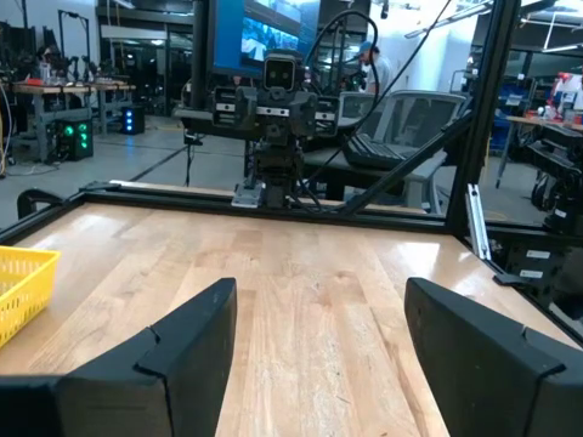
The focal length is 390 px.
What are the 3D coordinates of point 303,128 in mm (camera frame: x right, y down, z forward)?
(16, -129, 565)

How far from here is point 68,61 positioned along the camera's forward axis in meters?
4.511

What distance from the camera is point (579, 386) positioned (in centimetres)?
5.3

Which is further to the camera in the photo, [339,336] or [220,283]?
[339,336]

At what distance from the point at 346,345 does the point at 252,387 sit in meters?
0.117

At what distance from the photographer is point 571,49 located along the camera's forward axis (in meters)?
4.665

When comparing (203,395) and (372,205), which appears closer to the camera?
(203,395)

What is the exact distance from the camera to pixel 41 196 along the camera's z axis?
0.661 metres

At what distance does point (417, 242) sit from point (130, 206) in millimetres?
542

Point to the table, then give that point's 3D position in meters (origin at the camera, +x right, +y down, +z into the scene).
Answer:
(293, 291), at (0.002, 0.094, 0.501)

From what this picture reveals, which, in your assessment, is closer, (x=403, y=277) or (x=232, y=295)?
(x=232, y=295)

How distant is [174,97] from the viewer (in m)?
5.517

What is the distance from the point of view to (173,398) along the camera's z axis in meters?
0.063

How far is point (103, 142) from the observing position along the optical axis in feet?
17.382

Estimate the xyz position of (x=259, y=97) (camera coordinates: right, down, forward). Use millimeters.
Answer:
(-48, -178, 581)

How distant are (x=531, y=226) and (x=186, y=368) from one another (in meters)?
0.928

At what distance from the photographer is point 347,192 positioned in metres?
1.080

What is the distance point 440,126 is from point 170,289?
1.693 m
